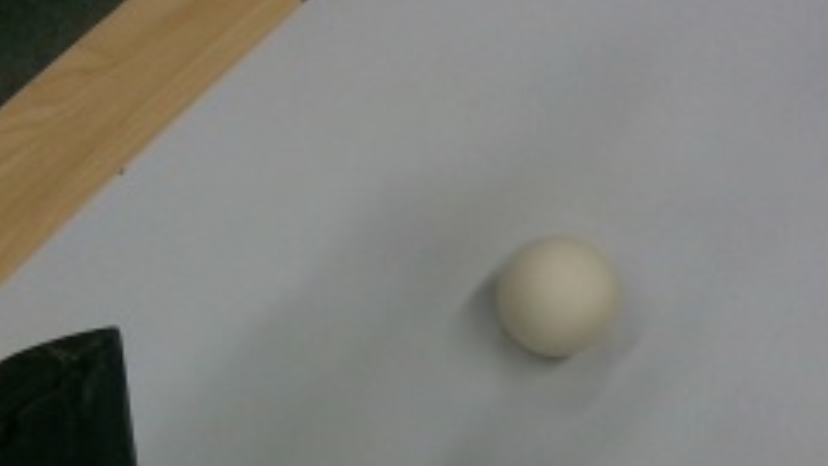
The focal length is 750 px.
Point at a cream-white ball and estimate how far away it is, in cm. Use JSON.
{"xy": [555, 279], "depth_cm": 23.5}
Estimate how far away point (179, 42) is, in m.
0.365
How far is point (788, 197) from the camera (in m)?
0.280
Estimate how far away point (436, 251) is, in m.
0.284
